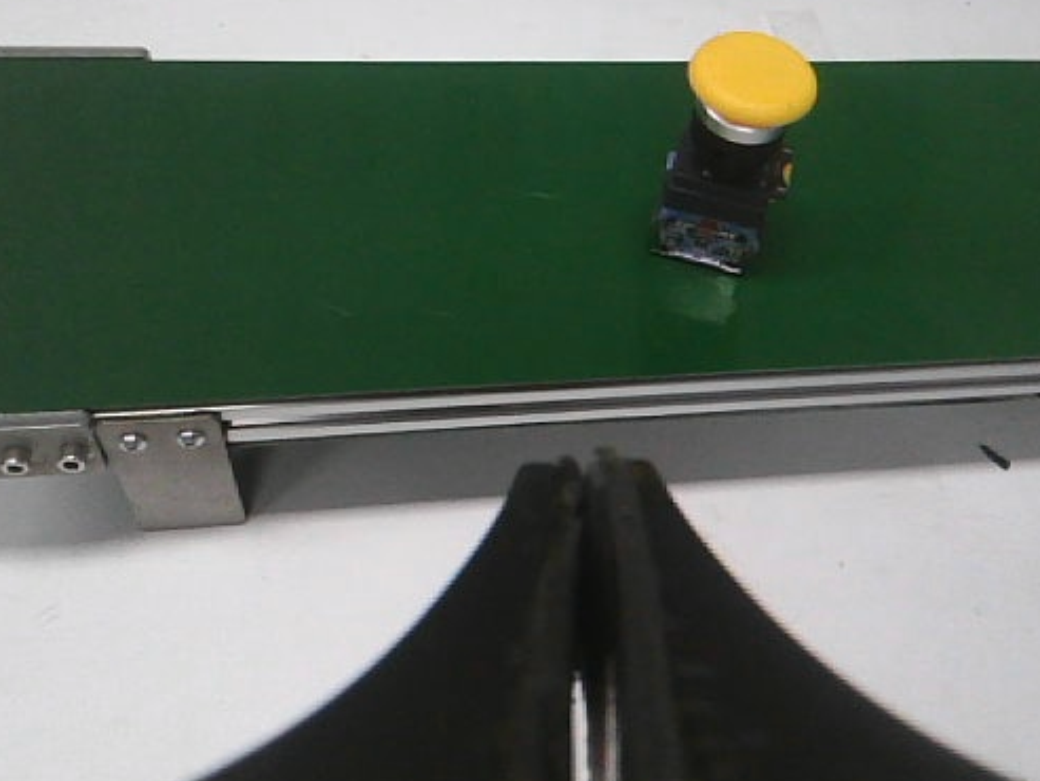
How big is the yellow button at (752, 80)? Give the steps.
Actual size: about 3.7 cm
Opposite edges: (690, 80), (815, 80)
Size in the image = 815 - 690 = 125 px
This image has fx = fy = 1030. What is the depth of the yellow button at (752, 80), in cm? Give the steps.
Distance = focal length * actual size / size in the image = 1030 * 3.7 / 125 = 30.5 cm
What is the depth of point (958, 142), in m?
0.410
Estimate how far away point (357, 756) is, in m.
0.063
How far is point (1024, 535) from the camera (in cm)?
38.4
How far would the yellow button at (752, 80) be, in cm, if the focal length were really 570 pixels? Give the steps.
Distance = focal length * actual size / size in the image = 570 * 3.7 / 125 = 16.9 cm
